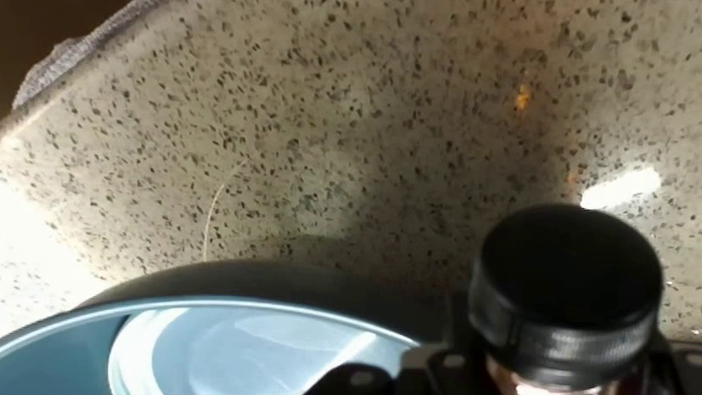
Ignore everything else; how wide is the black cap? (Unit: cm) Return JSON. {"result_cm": 3.8}
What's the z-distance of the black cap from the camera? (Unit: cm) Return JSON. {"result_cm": 12.8}
